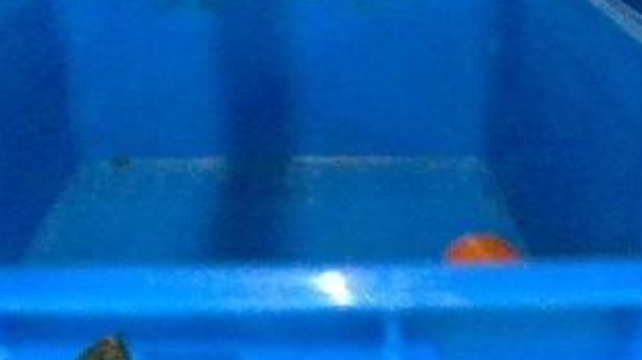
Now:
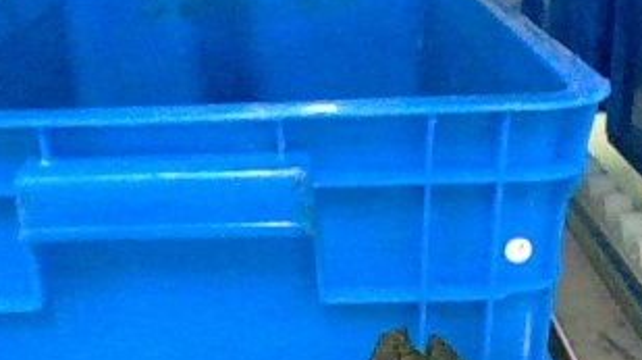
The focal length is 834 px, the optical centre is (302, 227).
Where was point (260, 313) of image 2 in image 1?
out of view
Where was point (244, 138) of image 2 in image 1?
[328, 329]
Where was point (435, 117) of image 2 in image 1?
out of view
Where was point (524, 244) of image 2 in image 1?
out of view
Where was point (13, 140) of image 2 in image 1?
out of view
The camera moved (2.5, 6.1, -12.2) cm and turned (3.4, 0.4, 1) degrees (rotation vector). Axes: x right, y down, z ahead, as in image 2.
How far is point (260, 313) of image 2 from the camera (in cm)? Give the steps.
Match in image 1: out of view, so can't triangulate
Depth ~ 32.2 cm
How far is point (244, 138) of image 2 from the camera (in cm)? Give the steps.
Match in image 1: (328, 329)
Lens distortion: small
Without the rotation = (328, 329) rotated by (-3.4, -0.4, -1) degrees = (325, 379)
Disparity in y = 379 - 138 = 241 px
Pixels from centre = 379 - 227 = 152 px
Depth = (focal length * move down - pixels from centre * move ahead) / disparity = (834 * 6.1 - 152 * (-12.2)) / 241 = (5087.4 - (-1854.4)) / 241 = 6941.8 / 241 = 28.8 cm
